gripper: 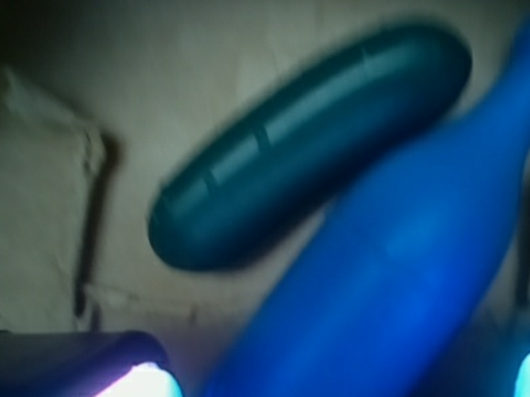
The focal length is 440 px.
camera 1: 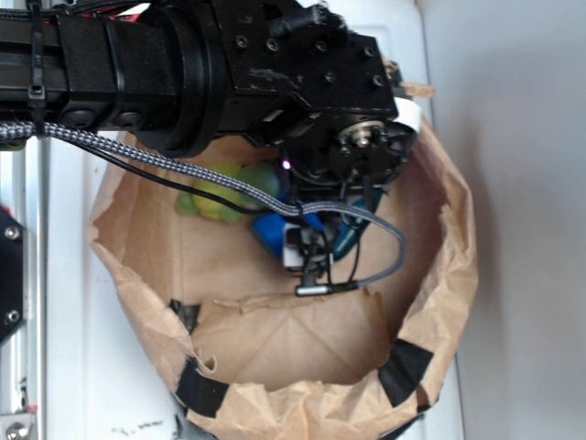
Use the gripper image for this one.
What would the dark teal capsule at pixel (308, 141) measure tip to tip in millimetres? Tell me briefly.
Best guess, 71 millimetres.
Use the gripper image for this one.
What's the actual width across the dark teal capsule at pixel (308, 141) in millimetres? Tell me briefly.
Probably around 22 millimetres.
